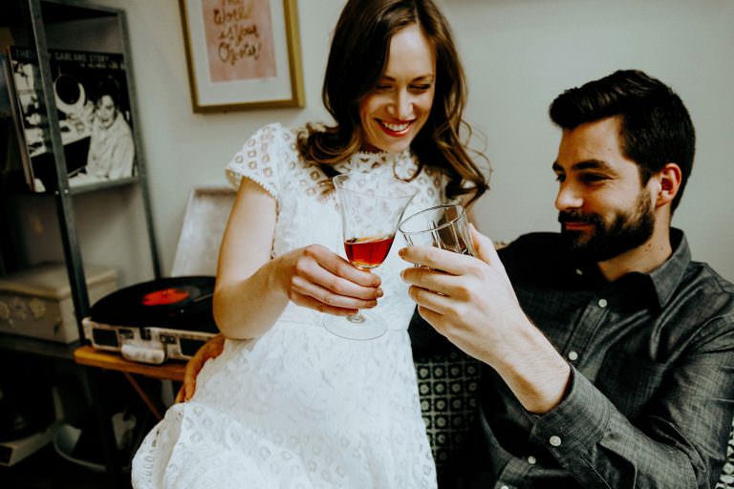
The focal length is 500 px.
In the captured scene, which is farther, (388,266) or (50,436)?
(50,436)

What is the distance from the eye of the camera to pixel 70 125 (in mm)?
1715

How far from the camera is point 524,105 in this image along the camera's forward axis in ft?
4.91

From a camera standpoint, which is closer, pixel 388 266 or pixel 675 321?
pixel 675 321

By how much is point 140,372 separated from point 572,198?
1361 millimetres

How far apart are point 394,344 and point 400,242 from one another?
27 cm

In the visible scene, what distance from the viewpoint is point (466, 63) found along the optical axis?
153 cm

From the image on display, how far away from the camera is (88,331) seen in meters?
1.65

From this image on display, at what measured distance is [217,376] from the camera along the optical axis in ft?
3.72

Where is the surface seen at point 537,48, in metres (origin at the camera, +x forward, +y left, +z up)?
(1.44, -0.49, 0.56)

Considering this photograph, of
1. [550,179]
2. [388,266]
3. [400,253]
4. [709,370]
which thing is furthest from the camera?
[550,179]

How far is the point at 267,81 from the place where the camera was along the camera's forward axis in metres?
1.75

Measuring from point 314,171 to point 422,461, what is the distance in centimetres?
74

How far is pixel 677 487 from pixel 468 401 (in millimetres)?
500

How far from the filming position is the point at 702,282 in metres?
1.06

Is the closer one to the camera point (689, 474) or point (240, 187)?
point (689, 474)

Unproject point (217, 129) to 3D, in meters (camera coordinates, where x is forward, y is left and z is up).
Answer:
(1.91, 0.57, 0.44)

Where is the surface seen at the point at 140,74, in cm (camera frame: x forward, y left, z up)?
(196, 89, 67)

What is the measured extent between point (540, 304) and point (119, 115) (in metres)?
1.66

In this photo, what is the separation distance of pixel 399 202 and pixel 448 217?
98 millimetres

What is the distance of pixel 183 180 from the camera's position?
2016 millimetres

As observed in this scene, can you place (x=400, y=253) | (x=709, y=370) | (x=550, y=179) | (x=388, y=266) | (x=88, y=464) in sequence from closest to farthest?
(x=400, y=253) → (x=709, y=370) → (x=388, y=266) → (x=550, y=179) → (x=88, y=464)

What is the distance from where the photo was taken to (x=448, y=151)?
1.39 meters
